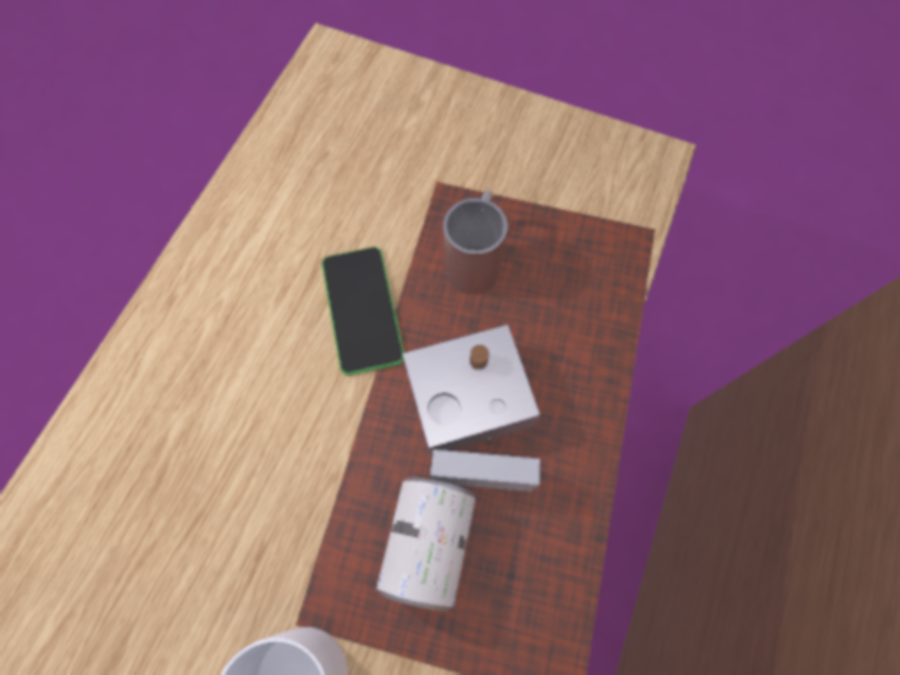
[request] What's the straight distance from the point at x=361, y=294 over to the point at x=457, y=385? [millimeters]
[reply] 177 millimeters
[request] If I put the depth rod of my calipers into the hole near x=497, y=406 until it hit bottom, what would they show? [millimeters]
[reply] 6 millimeters
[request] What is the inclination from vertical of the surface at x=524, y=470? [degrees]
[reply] 90 degrees
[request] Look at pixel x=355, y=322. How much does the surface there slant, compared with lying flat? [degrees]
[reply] 0 degrees
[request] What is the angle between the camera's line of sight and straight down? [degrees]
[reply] 21 degrees
